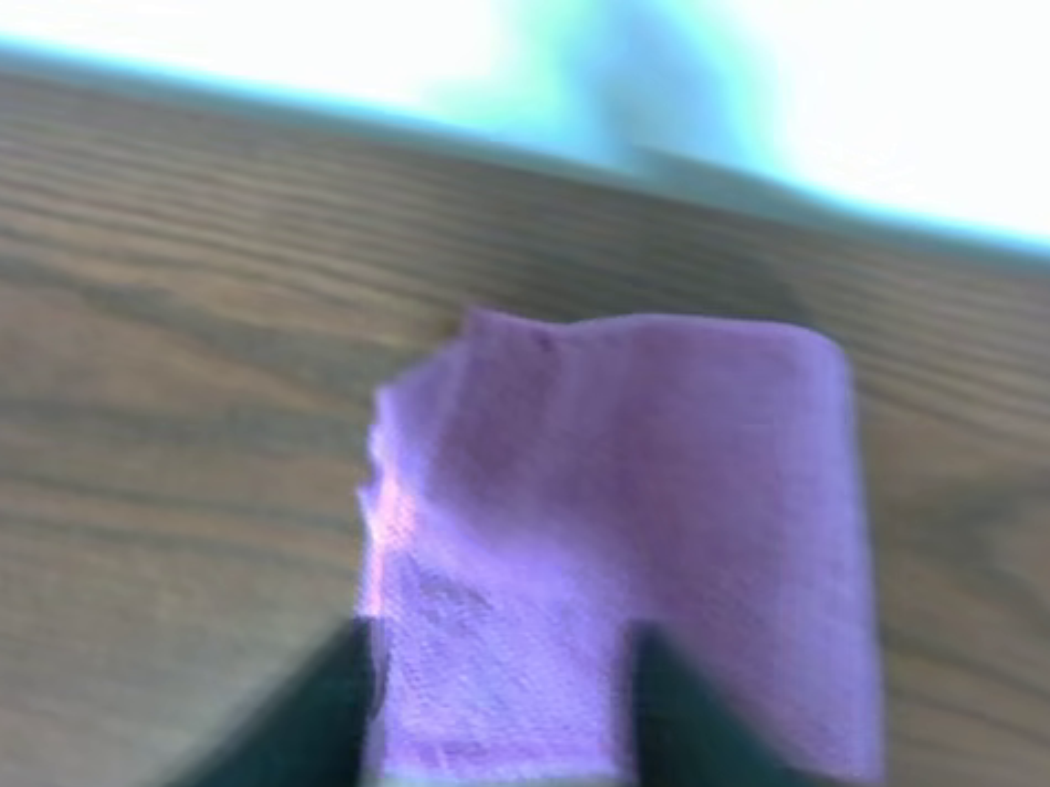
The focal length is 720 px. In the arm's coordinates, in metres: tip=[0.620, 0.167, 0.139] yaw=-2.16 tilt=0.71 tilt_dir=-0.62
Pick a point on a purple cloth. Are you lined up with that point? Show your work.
Purple cloth: at (615, 485)
Where the gripper would land if lowered vertically: (481, 618)
Error right in the picture: about 0.037 m
Error up in the picture: about 0.037 m
Picture right, in the arm's axes = (cos(yaw), sin(yaw)) = (cos(-2.16), sin(-2.16)) = (-0.556, -0.831)
Picture up, in the arm's axes = (-sin(yaw), cos(yaw)) = (0.831, -0.556)
Move = error right * picture right + error up * picture up = 0.037 * (-0.556, -0.831) + 0.037 * (0.831, -0.556) = (0.010, -0.051) m
Goal = tip + move = (0.620, 0.167) + (0.010, -0.051) = (0.630, 0.116) m
Length of the move = sqrt(0.010^2 + (-0.051)^2) = 0.052 m
Lined up (within 0.02 m)? 0.052 >= 0.02, so no
